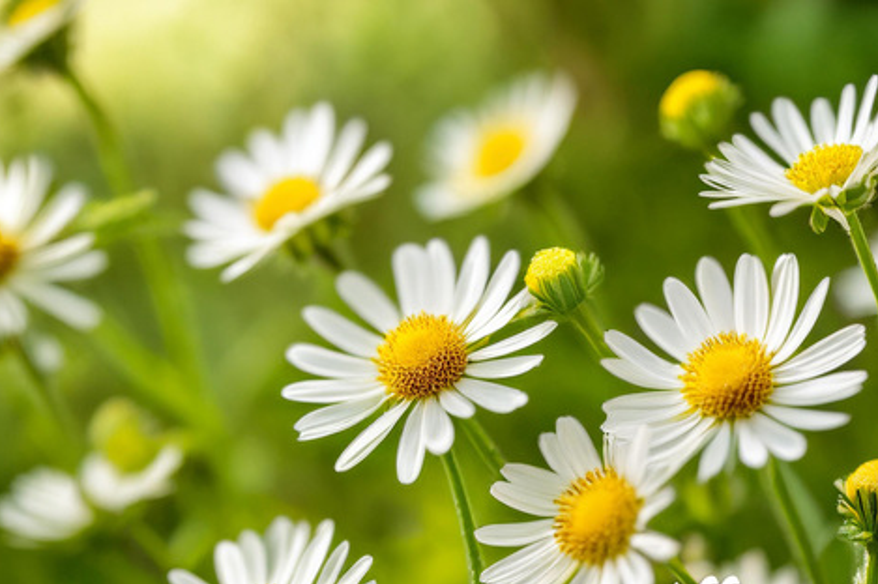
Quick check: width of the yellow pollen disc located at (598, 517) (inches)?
approx. 0.4in

